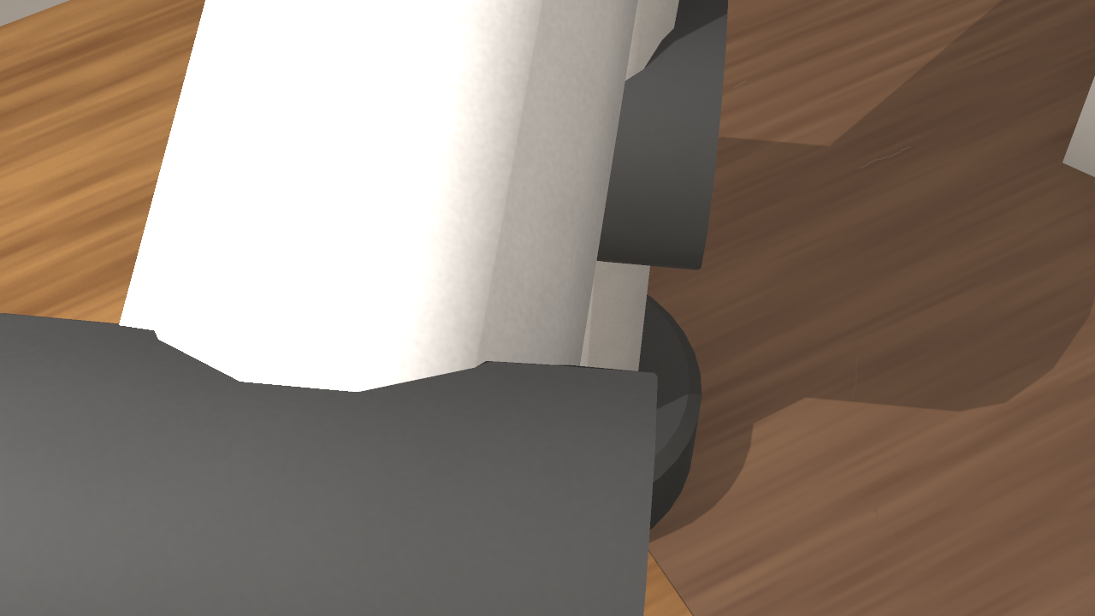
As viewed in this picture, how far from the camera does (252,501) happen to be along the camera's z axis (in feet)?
0.54

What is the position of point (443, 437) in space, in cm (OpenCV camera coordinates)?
(-1.0, 1.3, 17.1)

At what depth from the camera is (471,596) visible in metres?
0.16

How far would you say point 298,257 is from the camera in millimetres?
183

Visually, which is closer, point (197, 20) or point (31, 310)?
point (31, 310)

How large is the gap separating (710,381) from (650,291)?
0.04 meters

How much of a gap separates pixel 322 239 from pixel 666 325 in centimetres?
34.2

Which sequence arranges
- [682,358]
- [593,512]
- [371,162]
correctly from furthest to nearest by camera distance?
[682,358]
[371,162]
[593,512]

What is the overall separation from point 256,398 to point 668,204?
23.2 centimetres

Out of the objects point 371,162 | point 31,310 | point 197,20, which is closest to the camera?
point 371,162

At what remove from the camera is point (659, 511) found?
0.51 m

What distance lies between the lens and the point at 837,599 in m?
0.50

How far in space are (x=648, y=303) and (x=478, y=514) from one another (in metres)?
0.36

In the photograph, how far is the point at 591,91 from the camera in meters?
0.21

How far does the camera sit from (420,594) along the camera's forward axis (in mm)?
161

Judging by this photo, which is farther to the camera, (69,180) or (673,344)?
(69,180)

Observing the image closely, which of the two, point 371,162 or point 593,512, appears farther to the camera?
point 371,162

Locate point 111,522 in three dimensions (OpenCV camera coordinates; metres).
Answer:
(-0.041, 0.020, 0.164)

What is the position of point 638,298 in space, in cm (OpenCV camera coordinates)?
(2.4, -0.3, 46.1)

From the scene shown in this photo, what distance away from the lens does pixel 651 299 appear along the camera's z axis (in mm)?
529

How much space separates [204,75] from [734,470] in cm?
35.1

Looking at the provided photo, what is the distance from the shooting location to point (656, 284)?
1.887 ft
